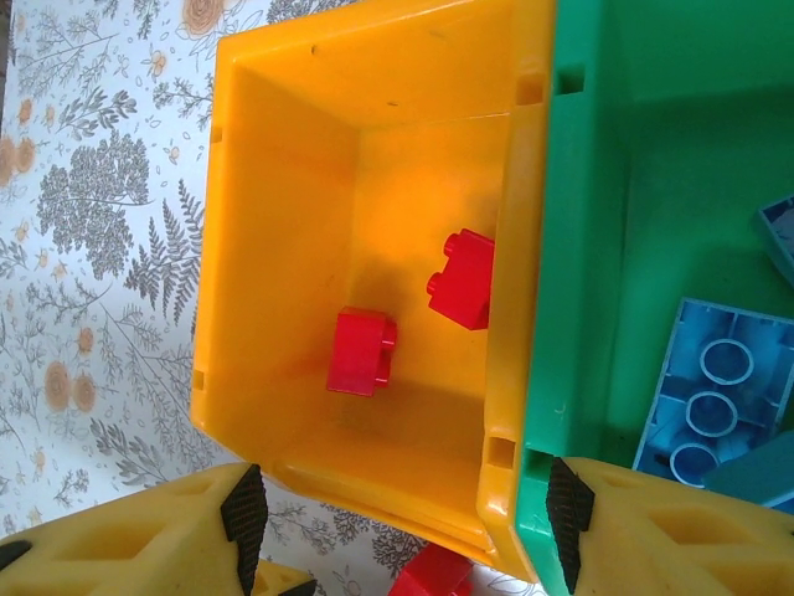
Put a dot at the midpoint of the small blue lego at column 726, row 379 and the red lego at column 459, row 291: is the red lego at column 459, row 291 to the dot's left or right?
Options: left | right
left
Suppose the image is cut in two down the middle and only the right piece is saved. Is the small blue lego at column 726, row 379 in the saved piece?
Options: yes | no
yes
